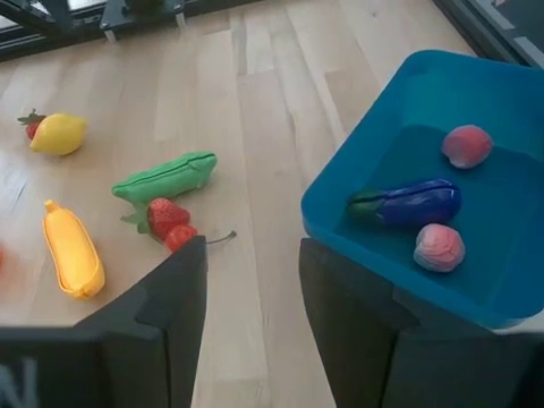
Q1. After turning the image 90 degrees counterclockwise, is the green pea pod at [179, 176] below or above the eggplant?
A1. below

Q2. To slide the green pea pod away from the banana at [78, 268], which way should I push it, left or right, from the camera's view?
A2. right

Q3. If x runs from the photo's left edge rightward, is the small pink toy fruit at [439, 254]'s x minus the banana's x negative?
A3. no

